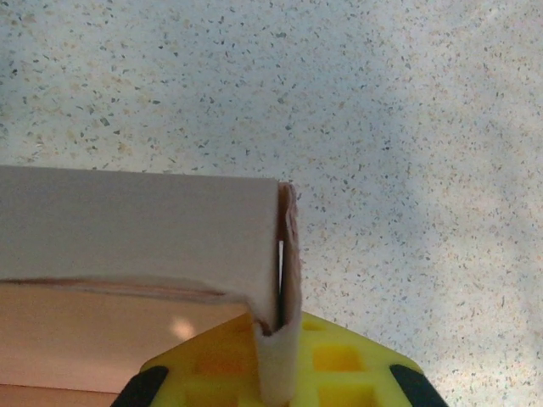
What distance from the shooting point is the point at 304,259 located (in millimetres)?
201

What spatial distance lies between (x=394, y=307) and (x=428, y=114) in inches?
5.70

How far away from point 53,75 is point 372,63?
0.648 ft

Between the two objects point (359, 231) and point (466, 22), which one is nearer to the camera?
point (359, 231)

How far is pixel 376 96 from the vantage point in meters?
0.23

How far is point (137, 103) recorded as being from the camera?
6.95 inches

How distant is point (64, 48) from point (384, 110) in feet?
0.65

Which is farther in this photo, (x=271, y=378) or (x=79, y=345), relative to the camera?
(x=79, y=345)

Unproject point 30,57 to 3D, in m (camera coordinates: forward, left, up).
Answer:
(0.161, 0.119, 0.074)

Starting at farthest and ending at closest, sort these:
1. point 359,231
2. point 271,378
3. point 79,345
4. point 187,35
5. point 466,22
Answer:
point 466,22 → point 359,231 → point 187,35 → point 79,345 → point 271,378

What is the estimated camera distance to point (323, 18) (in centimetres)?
22.5

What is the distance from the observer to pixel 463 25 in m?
0.27

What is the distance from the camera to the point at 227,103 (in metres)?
0.19

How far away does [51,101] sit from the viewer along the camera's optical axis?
16.2cm

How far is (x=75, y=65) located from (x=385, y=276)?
0.22 metres

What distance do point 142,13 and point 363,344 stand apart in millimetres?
199

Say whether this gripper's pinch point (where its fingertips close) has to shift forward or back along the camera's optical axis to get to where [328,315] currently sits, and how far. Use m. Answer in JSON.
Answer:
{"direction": "forward", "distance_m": 0.109}

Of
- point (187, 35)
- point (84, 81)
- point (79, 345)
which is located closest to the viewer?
point (79, 345)

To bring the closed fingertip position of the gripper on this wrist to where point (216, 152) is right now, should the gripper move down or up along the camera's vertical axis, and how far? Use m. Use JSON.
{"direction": "up", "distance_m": 0.066}

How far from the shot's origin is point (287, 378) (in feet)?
0.19

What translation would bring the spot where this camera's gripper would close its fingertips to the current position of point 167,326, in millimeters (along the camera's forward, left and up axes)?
(20, 37, -6)

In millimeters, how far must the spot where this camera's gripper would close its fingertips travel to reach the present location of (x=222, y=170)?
115

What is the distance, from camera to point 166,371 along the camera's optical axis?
0.202ft

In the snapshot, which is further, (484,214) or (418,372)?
(484,214)

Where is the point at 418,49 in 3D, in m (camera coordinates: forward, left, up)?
(0.253, -0.112, 0.121)

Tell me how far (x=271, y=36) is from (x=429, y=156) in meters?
0.14

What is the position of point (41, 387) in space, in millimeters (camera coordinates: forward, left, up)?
(137, 96, -75)
